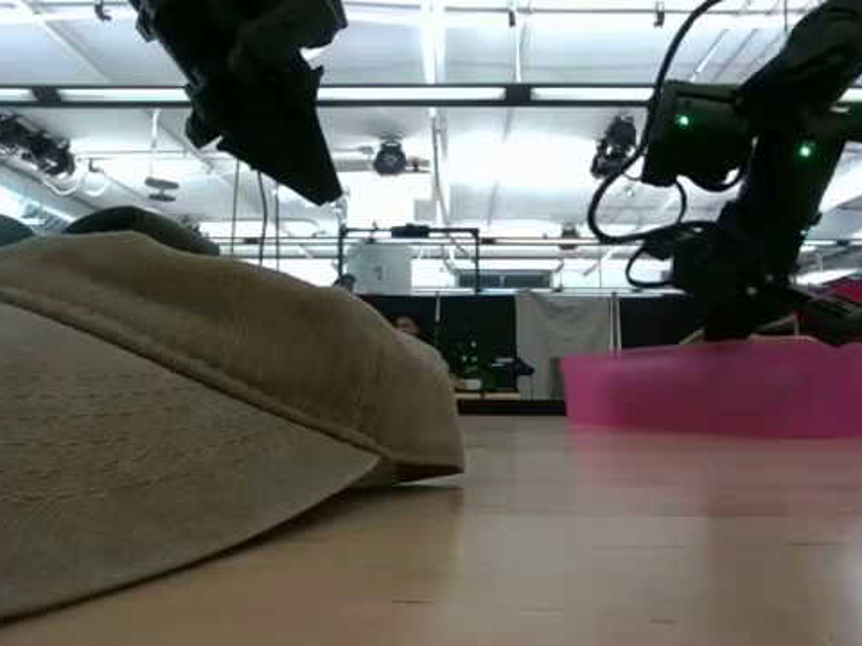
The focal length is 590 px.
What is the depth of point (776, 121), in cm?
41.0
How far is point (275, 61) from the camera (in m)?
0.28
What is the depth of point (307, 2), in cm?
28.8
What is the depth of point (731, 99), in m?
0.43
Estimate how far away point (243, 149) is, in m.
0.38
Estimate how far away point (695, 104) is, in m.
0.42
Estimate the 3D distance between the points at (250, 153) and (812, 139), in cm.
37.6
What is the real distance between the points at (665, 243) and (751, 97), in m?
0.13
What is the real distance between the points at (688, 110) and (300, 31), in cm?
27.9
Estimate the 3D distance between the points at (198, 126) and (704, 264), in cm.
36.7
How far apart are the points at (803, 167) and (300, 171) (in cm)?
34.0
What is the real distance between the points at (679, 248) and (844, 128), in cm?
12.8
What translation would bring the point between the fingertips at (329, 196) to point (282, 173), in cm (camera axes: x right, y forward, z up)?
-3.0, -0.4, 1.5
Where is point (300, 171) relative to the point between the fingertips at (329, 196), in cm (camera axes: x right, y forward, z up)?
-1.1, -3.3, 0.8
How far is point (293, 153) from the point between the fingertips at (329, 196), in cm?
4.5
